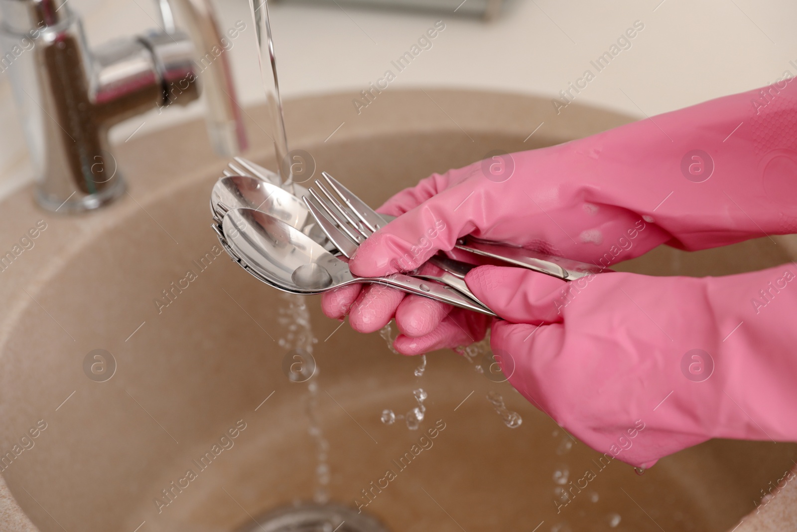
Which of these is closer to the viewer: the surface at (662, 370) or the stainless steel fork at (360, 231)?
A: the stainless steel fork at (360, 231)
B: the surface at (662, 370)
B

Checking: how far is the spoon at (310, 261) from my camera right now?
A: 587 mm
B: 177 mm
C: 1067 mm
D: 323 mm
A

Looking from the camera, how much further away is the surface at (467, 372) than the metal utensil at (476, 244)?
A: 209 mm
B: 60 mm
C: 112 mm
A

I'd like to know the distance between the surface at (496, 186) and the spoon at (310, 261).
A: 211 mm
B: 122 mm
B

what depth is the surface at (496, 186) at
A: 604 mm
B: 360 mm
A

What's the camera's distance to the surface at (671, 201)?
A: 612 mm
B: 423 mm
A

